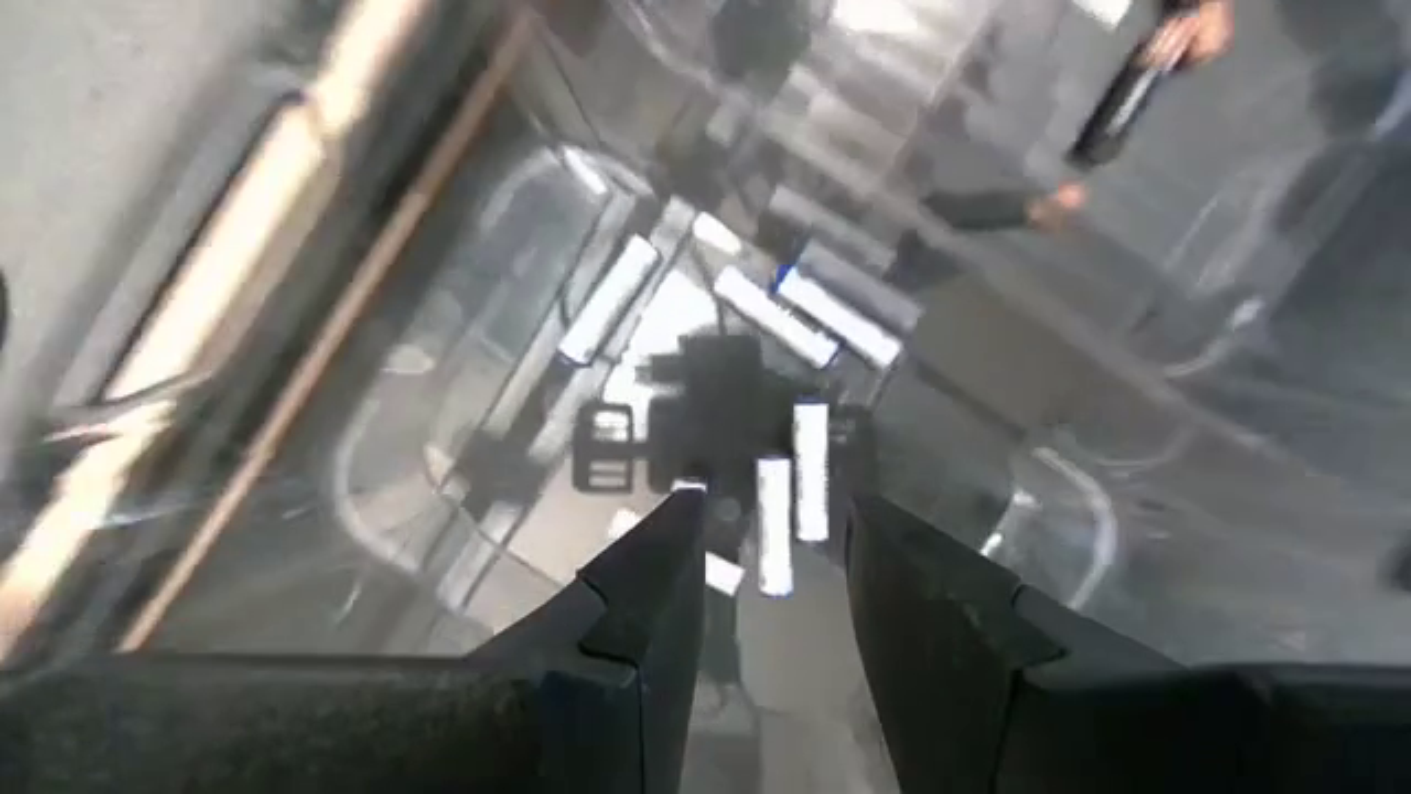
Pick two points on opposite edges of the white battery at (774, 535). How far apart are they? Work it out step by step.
True span ≈ 4.3 cm
Edges: (773, 457), (776, 596)
Apparent span = √((776 − 773)² + (596 − 457)²) = 139 px
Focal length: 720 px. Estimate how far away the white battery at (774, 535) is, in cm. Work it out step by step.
Distance from the camera = focal length × true span / apparent span = 720 × 4.3 / 139 = 22.3 cm
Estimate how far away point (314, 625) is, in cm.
22.3
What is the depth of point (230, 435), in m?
0.213
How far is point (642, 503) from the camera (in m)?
0.218
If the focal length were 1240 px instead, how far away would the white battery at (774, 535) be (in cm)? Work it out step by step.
Distance from the camera = focal length × true span / apparent span = 1240 × 4.3 / 139 = 38.4 cm
